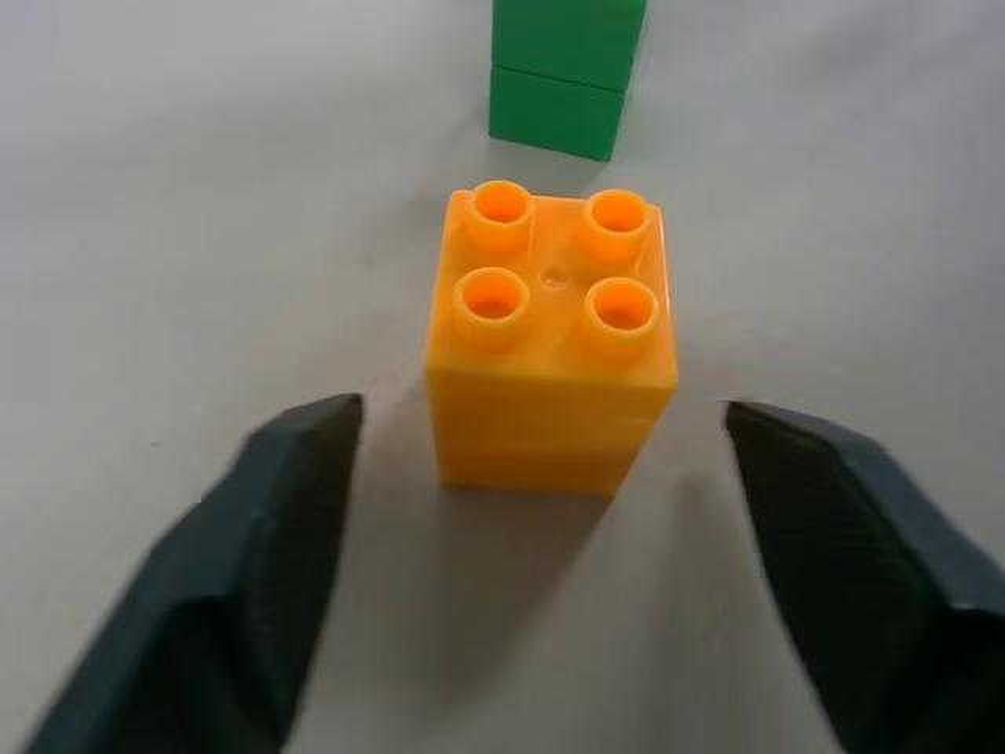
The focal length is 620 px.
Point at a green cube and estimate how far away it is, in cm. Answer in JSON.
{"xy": [539, 110], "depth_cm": 15.3}
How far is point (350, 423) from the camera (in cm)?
9.3
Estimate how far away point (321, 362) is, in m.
0.119
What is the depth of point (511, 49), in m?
0.142
